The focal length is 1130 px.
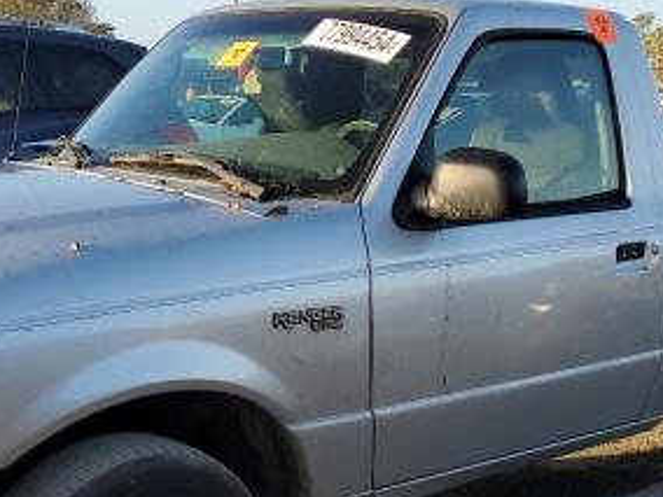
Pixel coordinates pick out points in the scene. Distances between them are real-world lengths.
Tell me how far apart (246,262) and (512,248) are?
36.9 inches

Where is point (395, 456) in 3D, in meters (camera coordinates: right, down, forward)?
(0.18, 0.58, 3.12)

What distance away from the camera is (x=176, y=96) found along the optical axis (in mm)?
3794

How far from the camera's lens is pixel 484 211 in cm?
296

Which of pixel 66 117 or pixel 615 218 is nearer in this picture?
pixel 615 218

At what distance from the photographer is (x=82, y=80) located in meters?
7.01

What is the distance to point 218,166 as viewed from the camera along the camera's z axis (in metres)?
3.21

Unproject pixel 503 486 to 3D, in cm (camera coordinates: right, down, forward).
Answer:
(72, 100, 473)

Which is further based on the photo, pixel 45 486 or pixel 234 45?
pixel 234 45

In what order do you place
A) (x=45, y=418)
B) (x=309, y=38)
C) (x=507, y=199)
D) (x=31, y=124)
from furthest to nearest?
(x=31, y=124)
(x=309, y=38)
(x=507, y=199)
(x=45, y=418)

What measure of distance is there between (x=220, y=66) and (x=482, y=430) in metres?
1.46

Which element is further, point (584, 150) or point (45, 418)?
point (584, 150)

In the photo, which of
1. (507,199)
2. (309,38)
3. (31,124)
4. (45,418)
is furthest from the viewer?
(31,124)

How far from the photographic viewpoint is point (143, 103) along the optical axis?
3.85 m

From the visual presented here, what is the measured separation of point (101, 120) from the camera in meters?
3.91

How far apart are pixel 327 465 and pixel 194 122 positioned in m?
1.26

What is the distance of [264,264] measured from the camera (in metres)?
2.76

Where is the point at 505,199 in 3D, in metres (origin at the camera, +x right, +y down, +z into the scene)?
(0.45, -0.12, 2.99)

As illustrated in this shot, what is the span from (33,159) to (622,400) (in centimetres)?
215

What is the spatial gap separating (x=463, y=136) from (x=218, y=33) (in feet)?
3.30

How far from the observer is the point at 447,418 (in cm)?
322

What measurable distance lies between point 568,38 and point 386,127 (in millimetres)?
941

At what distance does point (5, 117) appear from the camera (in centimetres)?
670
